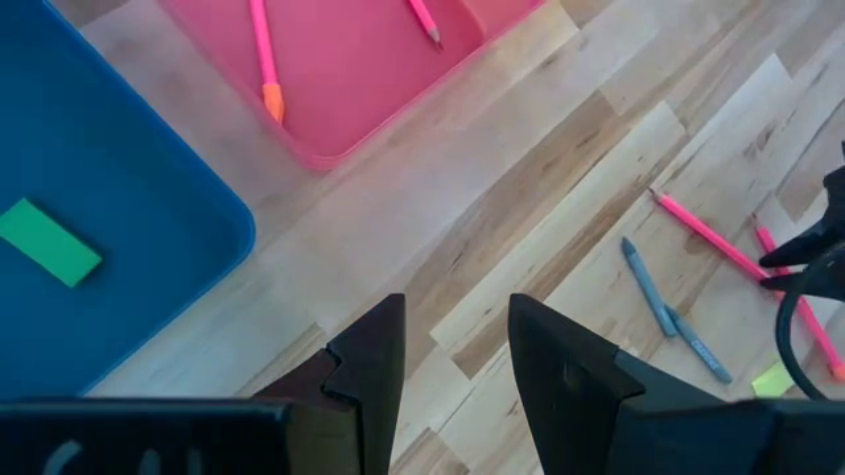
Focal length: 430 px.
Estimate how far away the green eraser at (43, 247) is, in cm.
21.0
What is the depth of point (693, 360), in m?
0.342
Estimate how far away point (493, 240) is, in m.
0.298
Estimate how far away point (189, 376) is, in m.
0.237
